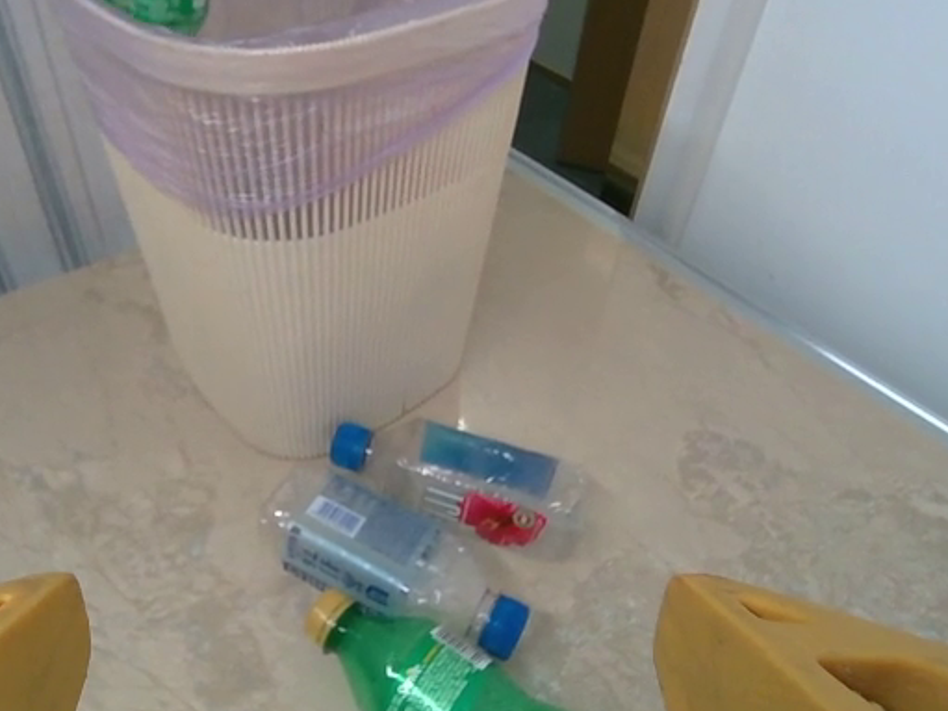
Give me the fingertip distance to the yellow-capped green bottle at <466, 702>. 11.3 inches
